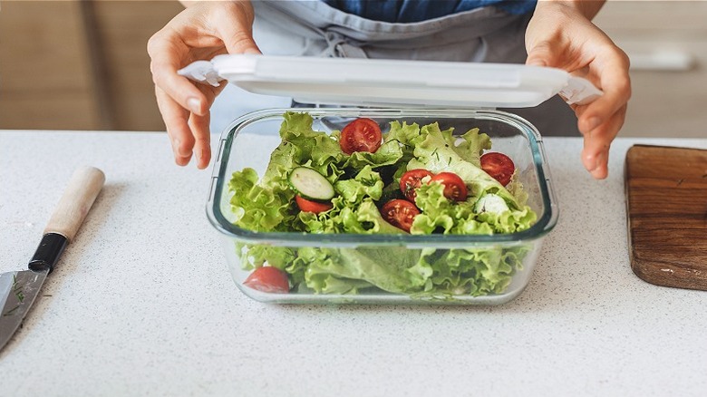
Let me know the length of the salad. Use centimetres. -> 19.8 cm
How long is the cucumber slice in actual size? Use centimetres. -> 3.2 cm
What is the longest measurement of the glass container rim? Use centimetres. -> 21.1 cm
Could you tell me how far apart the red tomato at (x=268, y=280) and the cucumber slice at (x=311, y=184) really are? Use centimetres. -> 7.1 cm
